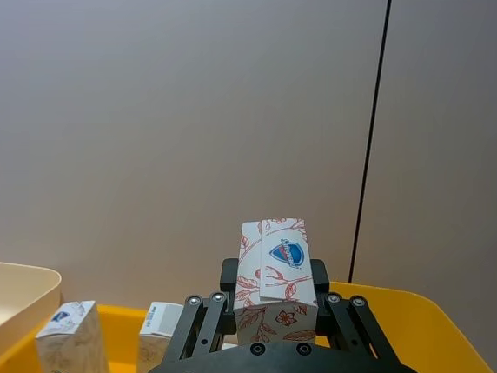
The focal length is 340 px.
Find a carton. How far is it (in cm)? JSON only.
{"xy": [70, 344], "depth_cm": 30.7}
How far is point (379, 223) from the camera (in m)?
0.430
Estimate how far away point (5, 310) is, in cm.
49.3
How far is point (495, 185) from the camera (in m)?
0.405
